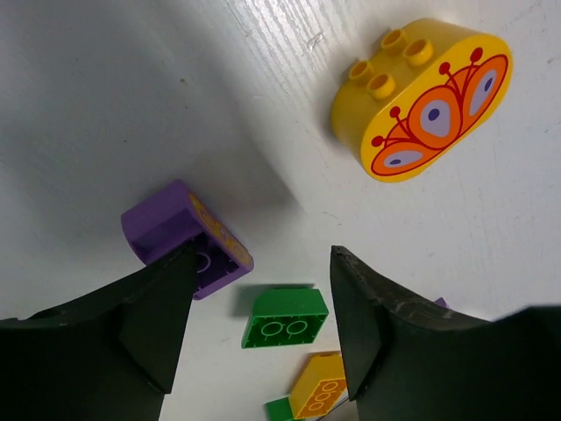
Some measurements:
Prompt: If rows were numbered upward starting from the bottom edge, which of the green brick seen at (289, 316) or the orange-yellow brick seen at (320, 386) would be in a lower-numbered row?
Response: the orange-yellow brick

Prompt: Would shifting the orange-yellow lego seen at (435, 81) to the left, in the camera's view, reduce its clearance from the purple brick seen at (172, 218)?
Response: yes

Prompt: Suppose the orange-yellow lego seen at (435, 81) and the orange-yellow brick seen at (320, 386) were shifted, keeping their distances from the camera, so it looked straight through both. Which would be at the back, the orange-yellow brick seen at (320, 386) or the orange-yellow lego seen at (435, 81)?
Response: the orange-yellow brick

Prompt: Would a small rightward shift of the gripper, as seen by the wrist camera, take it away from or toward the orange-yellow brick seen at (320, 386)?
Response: toward

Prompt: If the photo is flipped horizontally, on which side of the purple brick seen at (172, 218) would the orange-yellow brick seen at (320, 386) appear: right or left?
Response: left

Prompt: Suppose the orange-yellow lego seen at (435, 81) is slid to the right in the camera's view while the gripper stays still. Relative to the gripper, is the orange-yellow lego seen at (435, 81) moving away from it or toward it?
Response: away from it

